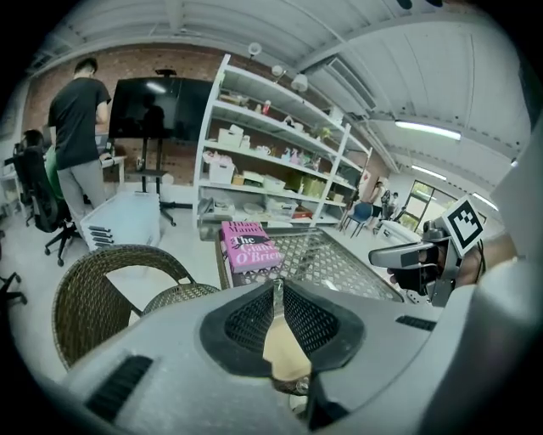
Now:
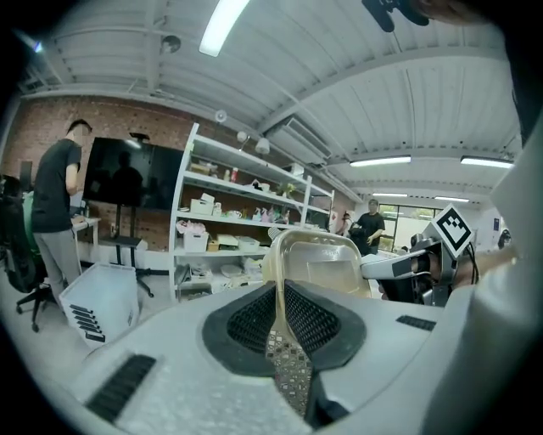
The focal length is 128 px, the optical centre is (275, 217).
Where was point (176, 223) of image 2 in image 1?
[202, 153]
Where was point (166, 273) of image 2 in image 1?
[190, 206]
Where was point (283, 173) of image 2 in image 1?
[320, 115]
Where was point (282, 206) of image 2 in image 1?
[313, 152]
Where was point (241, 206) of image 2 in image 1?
[270, 144]
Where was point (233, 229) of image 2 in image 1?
[260, 166]
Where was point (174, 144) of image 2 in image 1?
[202, 79]
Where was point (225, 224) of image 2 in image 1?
[252, 159]
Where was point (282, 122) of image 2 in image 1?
[323, 61]
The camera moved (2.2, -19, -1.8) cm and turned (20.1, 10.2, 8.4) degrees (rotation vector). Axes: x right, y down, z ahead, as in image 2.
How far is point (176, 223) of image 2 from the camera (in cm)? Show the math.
Match in image 1: (202, 153)
Lens distortion: too large to triangulate
Estimated depth ≈ 113.2 cm
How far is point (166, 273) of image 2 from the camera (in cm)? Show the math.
Match in image 1: (190, 206)
Lens distortion: too large to triangulate
Estimated depth ≈ 147.0 cm
